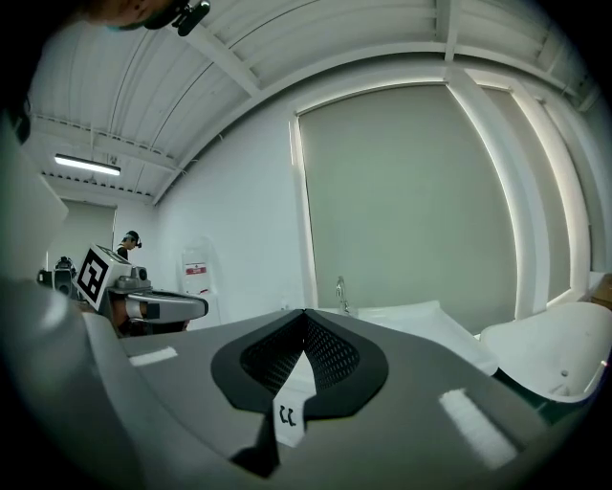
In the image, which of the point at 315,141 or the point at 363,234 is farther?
the point at 315,141

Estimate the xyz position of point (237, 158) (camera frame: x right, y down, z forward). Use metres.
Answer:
(-0.695, -0.845, 1.251)

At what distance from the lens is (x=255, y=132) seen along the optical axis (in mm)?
1177

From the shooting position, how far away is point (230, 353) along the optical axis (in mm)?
49

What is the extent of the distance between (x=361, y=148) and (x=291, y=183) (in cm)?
59.2

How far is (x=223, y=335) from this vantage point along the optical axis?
0.06 m

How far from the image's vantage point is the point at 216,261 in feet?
4.21

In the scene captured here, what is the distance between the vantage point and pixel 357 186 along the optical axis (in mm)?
938

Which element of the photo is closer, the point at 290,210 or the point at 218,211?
the point at 290,210

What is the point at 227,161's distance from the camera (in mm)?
1327

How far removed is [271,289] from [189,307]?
886 mm

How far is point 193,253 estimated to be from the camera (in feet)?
3.92

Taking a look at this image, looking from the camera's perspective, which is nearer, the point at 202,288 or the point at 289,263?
the point at 289,263

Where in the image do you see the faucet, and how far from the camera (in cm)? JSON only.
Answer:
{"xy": [339, 293], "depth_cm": 62.5}

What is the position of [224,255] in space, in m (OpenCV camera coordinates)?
(-0.769, 0.116, 1.236)

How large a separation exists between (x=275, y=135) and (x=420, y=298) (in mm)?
1636

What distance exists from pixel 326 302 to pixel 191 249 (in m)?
1.33

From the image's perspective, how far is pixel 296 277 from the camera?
905 mm
